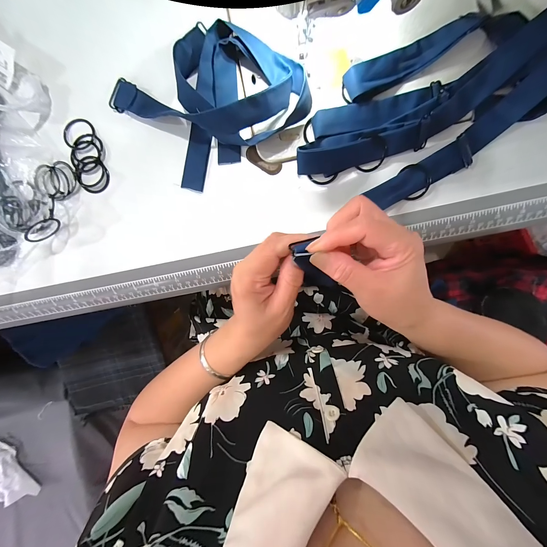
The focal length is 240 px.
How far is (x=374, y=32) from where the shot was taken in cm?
23.9

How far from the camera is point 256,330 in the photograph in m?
0.21

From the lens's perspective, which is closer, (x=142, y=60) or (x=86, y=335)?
(x=142, y=60)

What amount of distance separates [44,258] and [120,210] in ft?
0.35

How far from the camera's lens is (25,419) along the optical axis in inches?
24.13

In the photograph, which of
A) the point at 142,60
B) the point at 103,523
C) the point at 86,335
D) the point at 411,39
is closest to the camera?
the point at 103,523

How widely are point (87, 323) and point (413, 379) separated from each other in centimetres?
65.4

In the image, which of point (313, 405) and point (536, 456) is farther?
point (313, 405)

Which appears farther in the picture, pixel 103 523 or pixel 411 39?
pixel 411 39

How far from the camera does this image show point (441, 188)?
247 millimetres

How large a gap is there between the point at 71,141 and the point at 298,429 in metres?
0.37

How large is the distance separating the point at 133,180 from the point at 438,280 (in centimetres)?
61.4

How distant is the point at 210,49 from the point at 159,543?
1.277 feet

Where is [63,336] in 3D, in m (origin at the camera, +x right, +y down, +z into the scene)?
(-0.461, 0.137, 0.523)

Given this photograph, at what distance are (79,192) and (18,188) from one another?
0.194 feet

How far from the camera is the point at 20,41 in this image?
0.862ft

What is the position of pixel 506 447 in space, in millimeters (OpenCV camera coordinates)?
(160, 119, 163)

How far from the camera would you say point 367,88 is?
0.743ft

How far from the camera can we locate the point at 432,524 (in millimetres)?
134

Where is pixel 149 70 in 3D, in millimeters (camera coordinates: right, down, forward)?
(-136, -222, 261)

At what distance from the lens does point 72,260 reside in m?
0.27

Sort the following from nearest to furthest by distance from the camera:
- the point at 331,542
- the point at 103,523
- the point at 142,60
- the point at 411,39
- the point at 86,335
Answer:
the point at 331,542 < the point at 103,523 < the point at 411,39 < the point at 142,60 < the point at 86,335

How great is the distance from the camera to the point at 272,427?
7.61 inches
